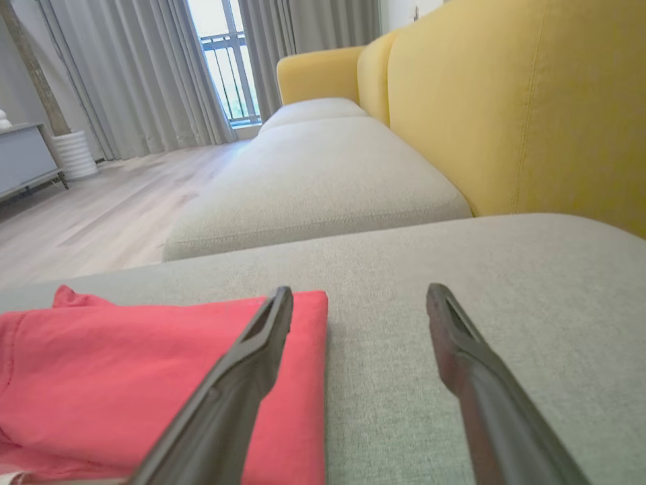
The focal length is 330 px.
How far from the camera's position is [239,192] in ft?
2.194

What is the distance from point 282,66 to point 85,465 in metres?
2.847

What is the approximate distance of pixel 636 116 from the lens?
42.8 cm

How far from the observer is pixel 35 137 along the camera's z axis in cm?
250.7

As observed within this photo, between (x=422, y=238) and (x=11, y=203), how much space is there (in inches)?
130.19

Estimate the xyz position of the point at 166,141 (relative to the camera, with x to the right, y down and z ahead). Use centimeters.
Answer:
(-159.1, -102.9, 363.1)

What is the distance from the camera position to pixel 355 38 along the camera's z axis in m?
3.238

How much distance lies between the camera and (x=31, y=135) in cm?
248.1

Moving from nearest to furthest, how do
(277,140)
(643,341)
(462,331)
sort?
(462,331), (643,341), (277,140)

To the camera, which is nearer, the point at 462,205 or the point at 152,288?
the point at 152,288

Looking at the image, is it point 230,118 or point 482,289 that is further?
point 230,118

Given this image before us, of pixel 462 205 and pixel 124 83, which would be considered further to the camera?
pixel 124 83

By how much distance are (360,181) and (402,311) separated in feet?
1.353

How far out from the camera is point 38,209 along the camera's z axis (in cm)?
232.4

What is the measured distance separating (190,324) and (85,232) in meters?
1.904

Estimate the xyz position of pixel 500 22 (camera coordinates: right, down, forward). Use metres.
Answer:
(0.259, -0.323, 0.479)

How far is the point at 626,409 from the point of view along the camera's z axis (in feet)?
0.500

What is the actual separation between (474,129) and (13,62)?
3721 mm

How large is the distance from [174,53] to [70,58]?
948 mm

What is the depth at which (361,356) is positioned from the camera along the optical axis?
212 millimetres

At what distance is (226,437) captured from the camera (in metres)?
0.062

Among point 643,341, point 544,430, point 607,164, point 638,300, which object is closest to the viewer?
point 544,430

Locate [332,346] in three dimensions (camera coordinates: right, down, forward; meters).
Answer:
(0.006, 0.072, 0.223)
